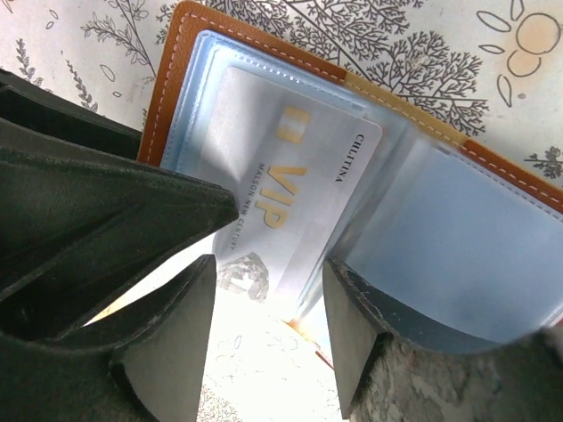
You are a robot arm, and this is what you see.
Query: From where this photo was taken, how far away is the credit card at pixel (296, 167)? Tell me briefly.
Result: About 13.0 cm from the camera.
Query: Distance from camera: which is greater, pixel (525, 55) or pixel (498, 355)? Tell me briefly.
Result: That would be pixel (525, 55).
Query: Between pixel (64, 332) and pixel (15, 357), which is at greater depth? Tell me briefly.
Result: Probably pixel (64, 332).
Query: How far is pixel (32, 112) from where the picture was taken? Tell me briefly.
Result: 11.7 cm.
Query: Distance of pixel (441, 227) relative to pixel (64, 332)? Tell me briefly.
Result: 11.9 cm or so.
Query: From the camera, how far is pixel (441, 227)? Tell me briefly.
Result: 12.0 cm from the camera.
